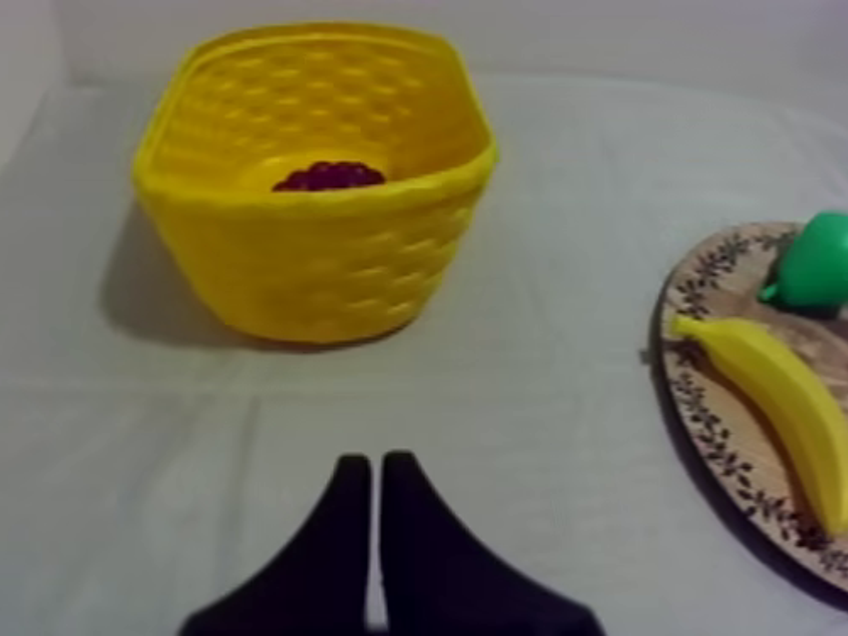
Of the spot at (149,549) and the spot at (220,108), the spot at (149,549) is lower.
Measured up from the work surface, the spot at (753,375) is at 2.6 centimetres.
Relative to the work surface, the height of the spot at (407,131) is 3.4 centimetres.
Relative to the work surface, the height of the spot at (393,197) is 11.0 centimetres.
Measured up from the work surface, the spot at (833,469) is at 3.6 centimetres.
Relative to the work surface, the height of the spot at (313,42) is 10.0 centimetres.
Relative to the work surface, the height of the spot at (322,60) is 8.5 centimetres.
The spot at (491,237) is 0.0 centimetres above the work surface.
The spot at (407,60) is 8.9 centimetres above the work surface.
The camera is 28.8 centimetres above the work surface.
